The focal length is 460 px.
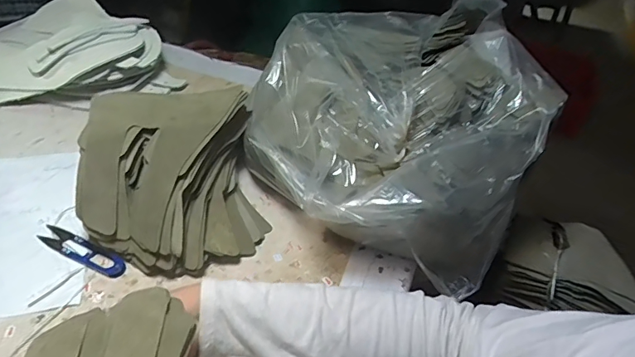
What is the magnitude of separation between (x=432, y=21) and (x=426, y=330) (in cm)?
35.2

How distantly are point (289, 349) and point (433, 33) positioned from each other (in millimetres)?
354

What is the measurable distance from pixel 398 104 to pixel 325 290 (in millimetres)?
194

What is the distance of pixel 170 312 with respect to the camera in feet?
1.039

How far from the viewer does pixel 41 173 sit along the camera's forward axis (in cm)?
52.9

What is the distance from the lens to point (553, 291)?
0.543 m

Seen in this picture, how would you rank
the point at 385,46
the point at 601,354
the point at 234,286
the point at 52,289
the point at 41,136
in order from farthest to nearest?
the point at 41,136 → the point at 385,46 → the point at 52,289 → the point at 234,286 → the point at 601,354

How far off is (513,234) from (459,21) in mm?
278

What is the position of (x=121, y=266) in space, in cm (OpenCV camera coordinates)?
(-19.2, 8.6, 45.1)

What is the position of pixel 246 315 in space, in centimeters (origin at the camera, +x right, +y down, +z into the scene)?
(-5.5, 10.6, 35.7)

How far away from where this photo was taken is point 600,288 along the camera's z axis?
0.516 meters

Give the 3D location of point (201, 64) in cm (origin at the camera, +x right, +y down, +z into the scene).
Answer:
(-17.8, -17.5, 71.0)

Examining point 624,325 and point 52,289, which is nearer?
point 624,325

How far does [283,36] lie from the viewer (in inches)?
20.87

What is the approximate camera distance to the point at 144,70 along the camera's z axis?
604 millimetres

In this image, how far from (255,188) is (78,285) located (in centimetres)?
20.4

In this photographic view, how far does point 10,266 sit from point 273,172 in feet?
0.884

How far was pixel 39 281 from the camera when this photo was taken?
0.438 metres

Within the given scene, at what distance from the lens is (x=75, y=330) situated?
0.339 metres

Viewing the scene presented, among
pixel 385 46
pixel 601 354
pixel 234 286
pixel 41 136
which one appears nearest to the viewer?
pixel 601 354

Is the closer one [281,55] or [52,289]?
[52,289]

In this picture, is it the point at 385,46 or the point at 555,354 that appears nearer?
the point at 555,354

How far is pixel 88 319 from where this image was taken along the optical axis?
0.348m
